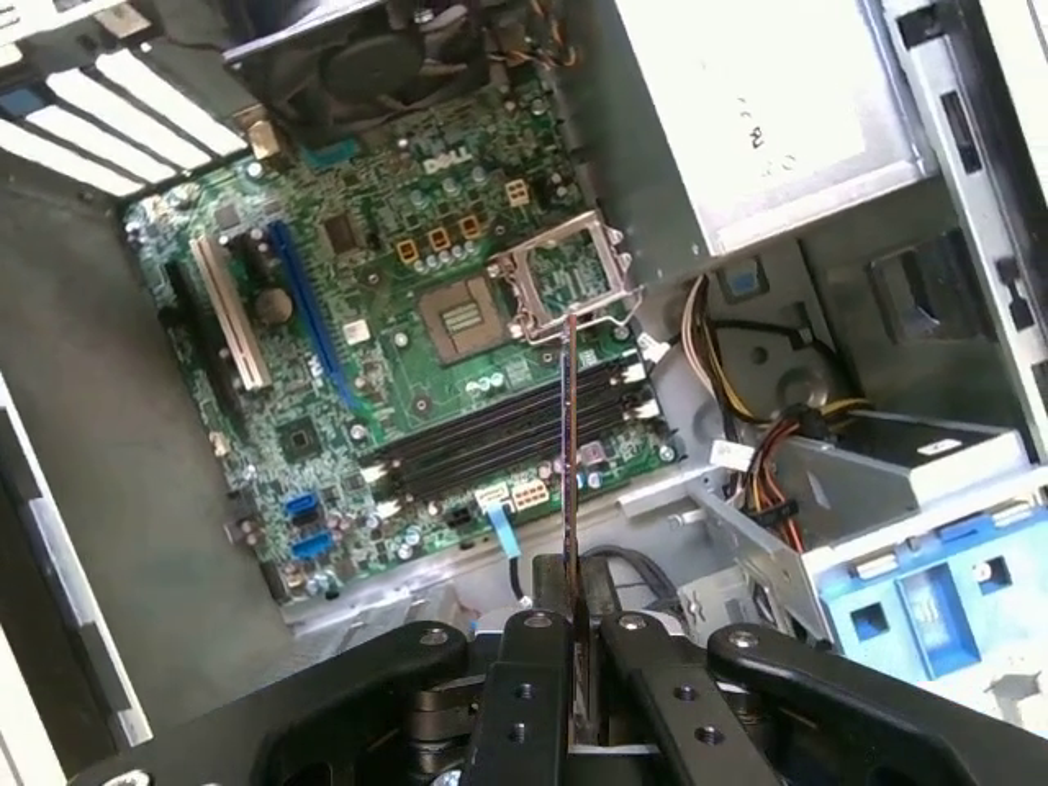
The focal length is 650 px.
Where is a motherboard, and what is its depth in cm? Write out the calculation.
Position in the image: (362, 298)
Edge pixels: (200, 408), (627, 260)
Apparent size = sqrt((627 - 200)**2 + (408 - 260)**2) = 452 px
Real size ~ 25.0 cm
Distance = focal length * real size / apparent size = 650 * 25.0 / 452 = 36.0 cm
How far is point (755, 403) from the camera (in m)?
0.373
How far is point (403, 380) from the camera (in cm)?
36.3
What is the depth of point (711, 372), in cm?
36.0
